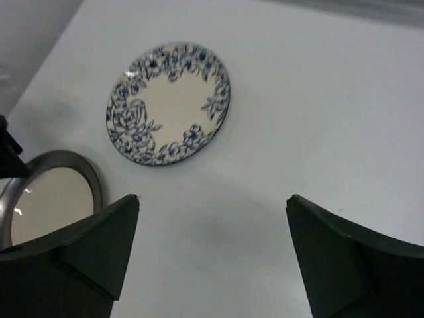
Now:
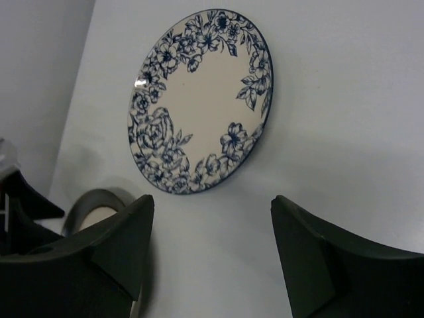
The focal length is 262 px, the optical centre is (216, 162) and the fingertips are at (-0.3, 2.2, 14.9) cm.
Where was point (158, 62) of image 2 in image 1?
[145, 65]
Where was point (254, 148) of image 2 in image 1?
[207, 143]
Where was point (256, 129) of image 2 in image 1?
[211, 132]
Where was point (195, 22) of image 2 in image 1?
[182, 48]
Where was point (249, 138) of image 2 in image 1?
[205, 136]
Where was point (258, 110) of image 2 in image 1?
[215, 120]
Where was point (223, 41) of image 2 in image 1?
[200, 68]
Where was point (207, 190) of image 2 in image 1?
[168, 165]
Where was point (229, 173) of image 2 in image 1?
[186, 156]
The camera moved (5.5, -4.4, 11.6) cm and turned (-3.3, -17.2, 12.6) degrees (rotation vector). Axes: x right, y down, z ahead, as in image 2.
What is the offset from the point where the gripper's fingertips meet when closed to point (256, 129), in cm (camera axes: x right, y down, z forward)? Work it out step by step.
Match in image 1: (211, 132)
Lens distortion: small
Without the rotation = (211, 132) rotated by (3.3, 17.2, -12.6) degrees = (283, 108)
Disparity in x = 283 - 256 = 27 px
Pixels from centre = 283 - 216 = 67 px
Depth = (focal length * move right - pixels from centre * move ahead) / disparity = (262 * 5.5 - 67 * 11.6) / 27 = (1441 - 777.2) / 27 = 663.8 / 27 = 24.6 cm
Right of the camera = (x - centre x) * depth / focal length = (256 - 216) * 24.6 / 262 = 3.8 cm
Down from the camera = (y - centre y) * depth / focal length = (129 - 162) * 24.6 / 262 = -3.1 cm
Offset = (right, down, depth) - fingertips = (3.8, -3.1, 24.6) - (-0.3, 2.2, 14.9) = (4.1, -5.3, 9.7) cm
If I closed now, would that point be between the fingertips? no
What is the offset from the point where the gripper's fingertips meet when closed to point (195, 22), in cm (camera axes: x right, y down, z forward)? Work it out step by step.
Match in image 1: (182, 48)
Lens distortion: small
Without the rotation = (182, 48) rotated by (3.3, 17.2, -12.6) degrees = (234, 32)
Disparity in x = 234 - 195 = 39 px
Pixels from centre = 234 - 216 = 18 px
Depth = (focal length * move right - pixels from centre * move ahead) / disparity = (262 * 5.5 - 18 * 11.6) / 39 = (1441 - 208.8) / 39 = 1232.2 / 39 = 31.6 cm
Right of the camera: about -2.6 cm
Down from the camera: about -17.1 cm
Offset = (right, down, depth) - fingertips = (-2.6, -17.1, 31.6) - (-0.3, 2.2, 14.9) = (-2.3, -19.3, 16.7) cm
If I closed now, would that point be between the fingertips? no
